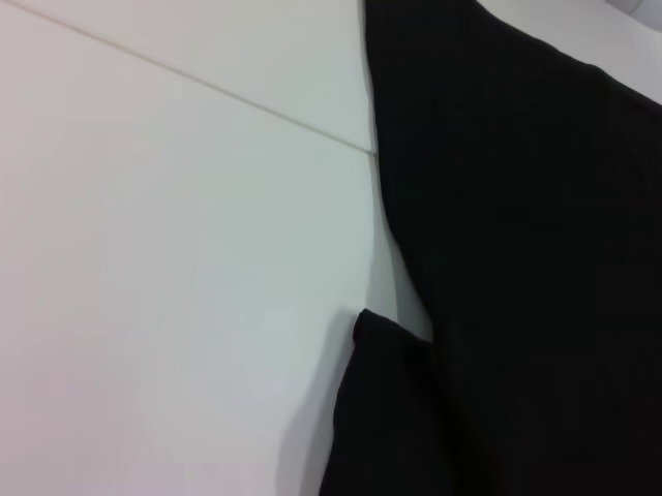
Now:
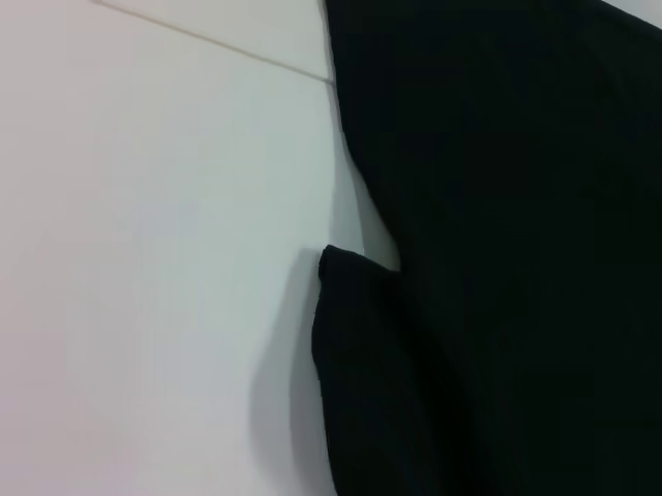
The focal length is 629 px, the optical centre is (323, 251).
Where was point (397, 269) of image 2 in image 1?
[430, 339]
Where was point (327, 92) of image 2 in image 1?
[369, 163]
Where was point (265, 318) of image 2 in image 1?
[302, 375]
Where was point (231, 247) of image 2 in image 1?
[275, 304]
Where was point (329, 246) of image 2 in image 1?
[365, 310]
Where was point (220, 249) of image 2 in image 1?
[265, 305]
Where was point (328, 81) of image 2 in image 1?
[371, 152]
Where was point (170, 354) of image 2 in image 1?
[214, 402]
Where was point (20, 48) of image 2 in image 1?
[99, 105]
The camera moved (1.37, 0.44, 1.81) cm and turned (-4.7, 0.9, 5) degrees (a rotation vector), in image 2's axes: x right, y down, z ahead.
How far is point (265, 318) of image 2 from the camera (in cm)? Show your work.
Same point in image 1: (302, 375)
Lens distortion: small
Without the rotation = (302, 375) rotated by (4.7, -0.9, -5) degrees = (301, 324)
Shift in x = 301 − 265 = 36 px
Pixels from centre = 301 − 323 = -22 px
Depth = (focal length × move right − pixels from centre × move ahead) ÷ shift = (629 × 1.37 − (-22) × 1.81) ÷ 36 = (861.73 − (-39.82)) ÷ 36 = 901.55 ÷ 36 = 25.0 cm
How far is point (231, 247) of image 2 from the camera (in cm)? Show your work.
Same point in image 1: (275, 304)
Lens distortion: small
Without the rotation = (275, 304) rotated by (4.7, -0.9, -5) degrees = (268, 257)
Shift in x = 268 − 231 = 37 px
Pixels from centre = 268 − 323 = -55 px
Depth = (focal length × move right − pixels from centre × move ahead) ÷ shift = (629 × 1.37 − (-55) × 1.81) ÷ 37 = (861.73 − (-99.55)) ÷ 37 = 961.28 ÷ 37 = 26.0 cm
